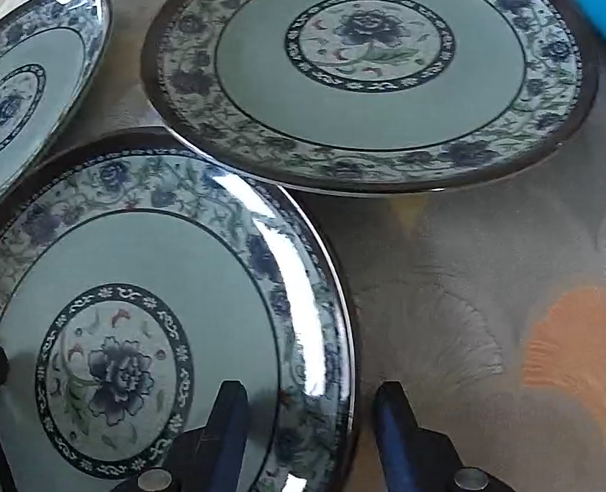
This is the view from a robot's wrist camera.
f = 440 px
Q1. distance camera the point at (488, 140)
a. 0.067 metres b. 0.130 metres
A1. b

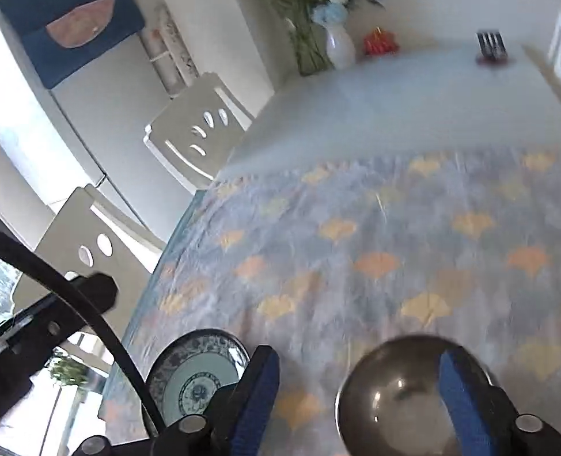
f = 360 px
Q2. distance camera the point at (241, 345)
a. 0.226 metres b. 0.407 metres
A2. b

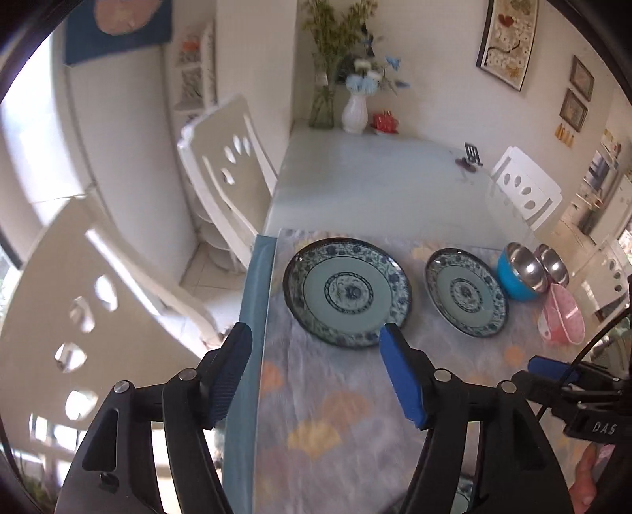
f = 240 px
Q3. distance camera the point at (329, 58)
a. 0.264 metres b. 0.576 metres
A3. b

